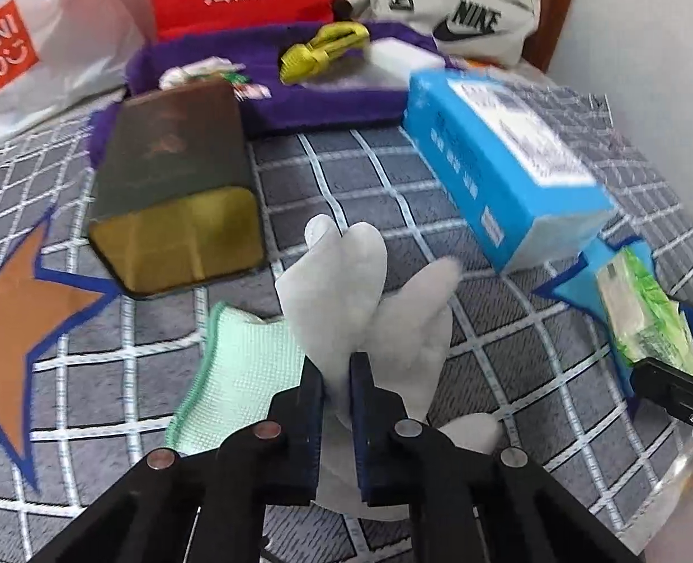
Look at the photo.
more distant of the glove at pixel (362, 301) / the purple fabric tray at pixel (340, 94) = purple fabric tray
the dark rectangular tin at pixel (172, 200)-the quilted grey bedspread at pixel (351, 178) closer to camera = dark rectangular tin
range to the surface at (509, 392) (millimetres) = 153
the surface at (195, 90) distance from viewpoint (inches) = 7
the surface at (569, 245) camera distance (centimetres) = 19
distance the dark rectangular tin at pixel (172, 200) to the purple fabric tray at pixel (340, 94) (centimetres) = 16
